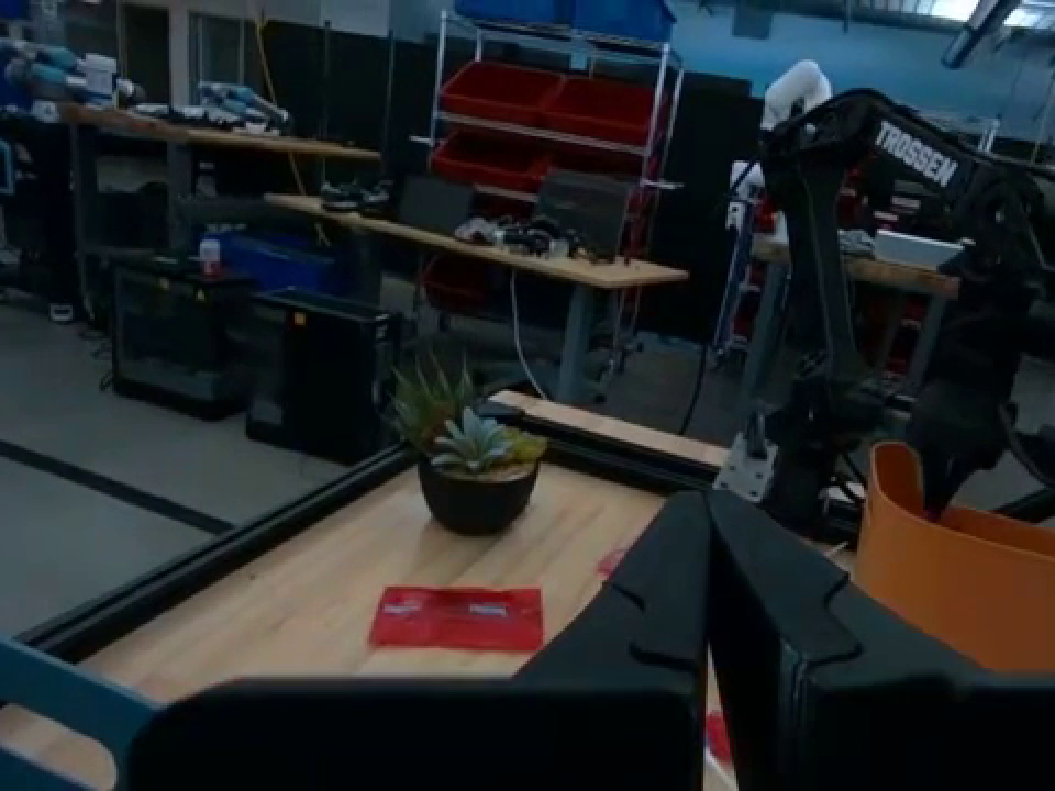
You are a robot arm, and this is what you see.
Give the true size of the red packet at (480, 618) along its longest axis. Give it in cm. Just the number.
11.1
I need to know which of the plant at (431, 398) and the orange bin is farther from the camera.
plant
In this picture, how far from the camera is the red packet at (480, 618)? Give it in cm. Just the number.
48.3
